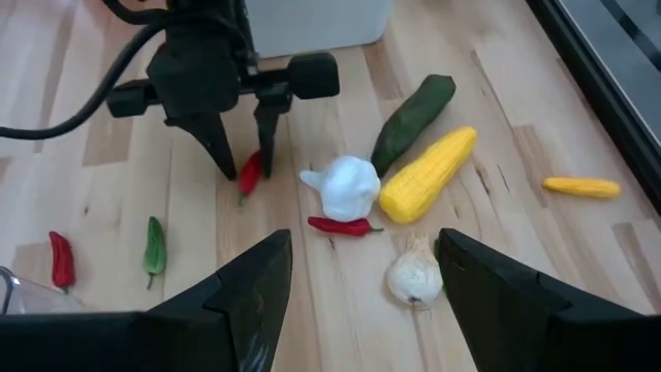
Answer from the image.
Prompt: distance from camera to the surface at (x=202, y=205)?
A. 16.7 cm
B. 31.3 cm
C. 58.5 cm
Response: B.

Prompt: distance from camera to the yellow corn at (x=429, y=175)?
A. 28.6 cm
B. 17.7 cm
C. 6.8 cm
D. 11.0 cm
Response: A.

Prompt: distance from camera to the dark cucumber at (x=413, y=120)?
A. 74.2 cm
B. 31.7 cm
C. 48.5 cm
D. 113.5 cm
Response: B.

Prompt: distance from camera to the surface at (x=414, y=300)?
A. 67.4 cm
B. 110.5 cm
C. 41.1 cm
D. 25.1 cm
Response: D.

